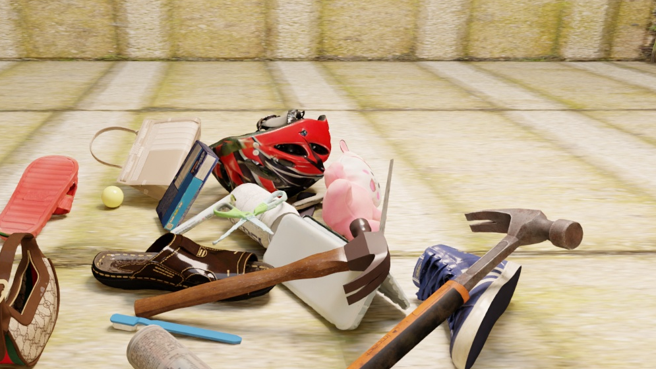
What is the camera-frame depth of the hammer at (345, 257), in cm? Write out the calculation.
Opposite edges: (146, 317), (381, 231)
True size across the line of sight ≈ 30.9 cm
Apparent size = sqrt((381 - 146)^2 + (317 - 231)^2) = 250 px
Focal length ≈ 600 px
Depth = focal length * true size / apparent size = 600 * 30.9 / 250 = 74.2 cm
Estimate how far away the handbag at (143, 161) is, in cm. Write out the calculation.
Opposite edges: (92, 138), (200, 138)
True size across the line of sight ≈ 20.8 cm
Apparent size = 200 - 92 = 108 px
Depth = focal length * true size / apparent size = 600 * 20.8 / 108 = 115.6 cm
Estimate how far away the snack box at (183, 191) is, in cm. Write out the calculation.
Opposite edges: (209, 147), (162, 225)
True size across the line of sight ≈ 15.6 cm
Apparent size = sqrt((209 - 162)^2 + (225 - 147)^2) = 91 px
Depth = focal length * true size / apparent size = 600 * 15.6 / 91 = 102.9 cm
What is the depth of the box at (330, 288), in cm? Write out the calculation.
Opposite edges: (284, 215), (407, 308)
True size across the line of sight ≈ 21.3 cm
Apparent size = sqrt((407 - 284)^2 + (308 - 215)^2) = 154 px
Depth = focal length * true size / apparent size = 600 * 21.3 / 154 = 83.0 cm
